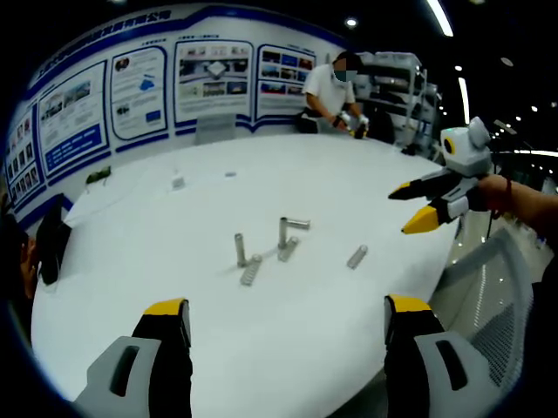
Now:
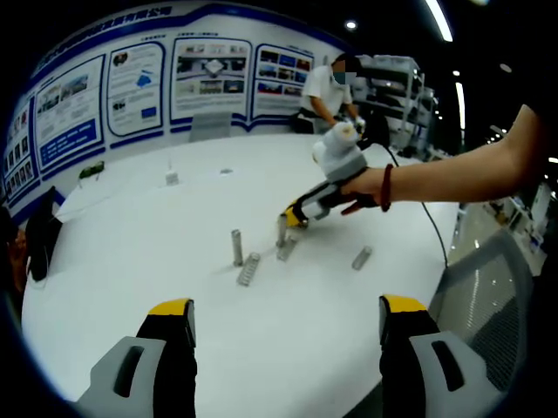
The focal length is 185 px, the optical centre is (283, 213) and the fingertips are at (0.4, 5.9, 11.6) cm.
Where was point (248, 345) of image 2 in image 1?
[249, 341]
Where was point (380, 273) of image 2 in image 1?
[377, 271]
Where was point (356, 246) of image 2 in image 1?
[354, 246]
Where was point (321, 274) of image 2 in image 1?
[320, 274]
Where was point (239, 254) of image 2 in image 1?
[242, 256]
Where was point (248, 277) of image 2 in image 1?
[251, 277]
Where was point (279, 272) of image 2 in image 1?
[280, 272]
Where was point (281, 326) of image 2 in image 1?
[280, 323]
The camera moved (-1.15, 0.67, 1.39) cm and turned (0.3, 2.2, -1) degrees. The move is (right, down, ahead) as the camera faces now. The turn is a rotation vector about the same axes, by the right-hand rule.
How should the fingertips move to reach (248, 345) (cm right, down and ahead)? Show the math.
Same point in image 1: (249, 341)
Lens distortion: too large to triangulate
Estimated depth ≈ 15.8 cm
Right of the camera ≈ -3.7 cm
Down from the camera ≈ 14.1 cm
From the fingertips = (right, down, depth) − fingertips = (-3.7, 14.1, 15.8) − (0.4, 5.9, 11.6) = (-4.1, 8.2, 4.2) cm
Between the fingers? no
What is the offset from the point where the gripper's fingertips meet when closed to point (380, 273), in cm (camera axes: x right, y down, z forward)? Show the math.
Same point in image 1: (377, 271)
Lens distortion: too large to triangulate
Estimated depth ≈ 25.5 cm
Right of the camera ≈ 15.5 cm
Down from the camera ≈ 9.5 cm
From the fingertips = (right, down, depth) − fingertips = (15.5, 9.5, 25.5) − (0.4, 5.9, 11.6) = (15.1, 3.6, 13.9) cm
Between the fingers? no
